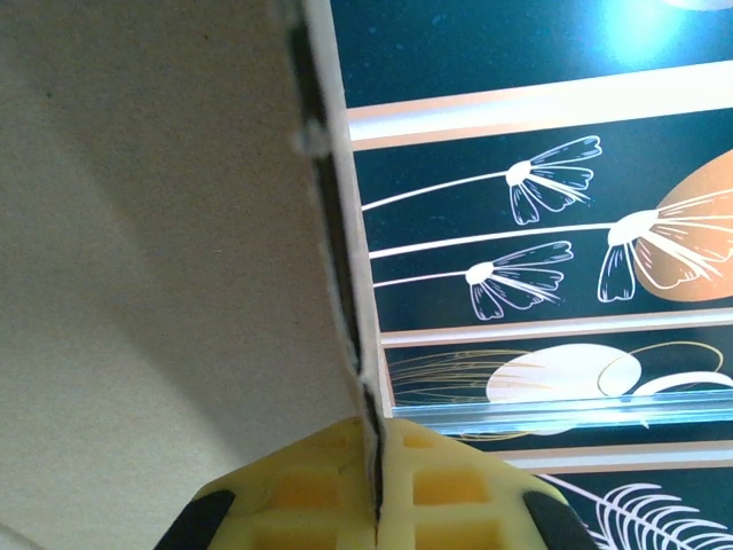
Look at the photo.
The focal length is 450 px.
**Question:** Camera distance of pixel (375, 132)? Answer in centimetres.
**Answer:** Looks like 40.6 cm.

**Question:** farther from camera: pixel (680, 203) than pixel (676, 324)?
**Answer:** no

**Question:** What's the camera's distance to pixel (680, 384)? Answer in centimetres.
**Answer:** Its depth is about 77.3 cm.

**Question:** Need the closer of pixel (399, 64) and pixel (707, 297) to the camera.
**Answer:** Pixel (399, 64), it seems.

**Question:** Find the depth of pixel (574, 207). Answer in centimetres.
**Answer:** About 47.4 cm from the camera.

